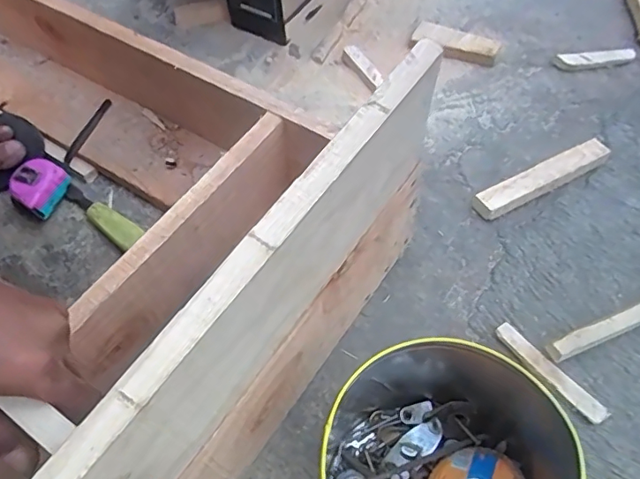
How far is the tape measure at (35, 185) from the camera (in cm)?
58.7
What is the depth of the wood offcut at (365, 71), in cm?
68.7
